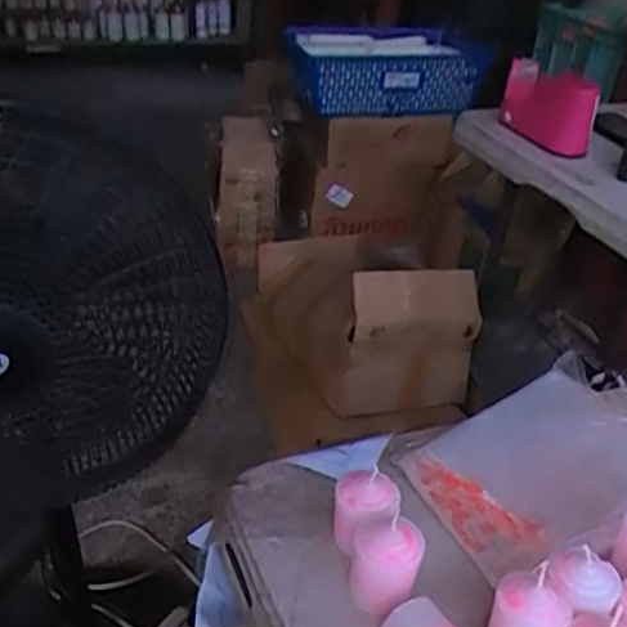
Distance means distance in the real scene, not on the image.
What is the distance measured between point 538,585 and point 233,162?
6.114 ft

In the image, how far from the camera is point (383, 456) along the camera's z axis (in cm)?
53.4

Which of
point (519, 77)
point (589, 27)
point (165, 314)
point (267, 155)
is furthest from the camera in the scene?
point (267, 155)

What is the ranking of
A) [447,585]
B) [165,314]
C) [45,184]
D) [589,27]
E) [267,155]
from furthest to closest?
[267,155] → [589,27] → [165,314] → [45,184] → [447,585]

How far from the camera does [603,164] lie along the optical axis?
3.698 feet

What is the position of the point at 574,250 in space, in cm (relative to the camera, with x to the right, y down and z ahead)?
(69.6, -16.8, 200.9)

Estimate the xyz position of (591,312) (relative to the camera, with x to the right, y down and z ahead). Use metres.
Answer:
(0.608, -0.003, 1.649)

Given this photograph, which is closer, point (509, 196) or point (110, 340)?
point (110, 340)

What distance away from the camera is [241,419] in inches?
65.02

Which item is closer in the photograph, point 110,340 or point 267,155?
point 110,340

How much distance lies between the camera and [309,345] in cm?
159.0

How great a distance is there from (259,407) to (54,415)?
3.129 ft

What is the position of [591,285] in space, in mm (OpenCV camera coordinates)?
(625, -64, 1696)

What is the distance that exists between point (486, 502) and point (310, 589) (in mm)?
127

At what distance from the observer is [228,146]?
2165 mm

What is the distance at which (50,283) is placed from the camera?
65.7cm

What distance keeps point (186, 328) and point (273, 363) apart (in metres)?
0.85

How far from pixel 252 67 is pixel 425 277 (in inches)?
58.92

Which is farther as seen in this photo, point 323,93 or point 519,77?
point 323,93

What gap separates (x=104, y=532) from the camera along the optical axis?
4.646 ft

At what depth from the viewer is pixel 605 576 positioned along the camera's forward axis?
1.314 ft

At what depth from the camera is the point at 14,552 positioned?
1.31m

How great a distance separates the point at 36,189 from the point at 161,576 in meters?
0.83
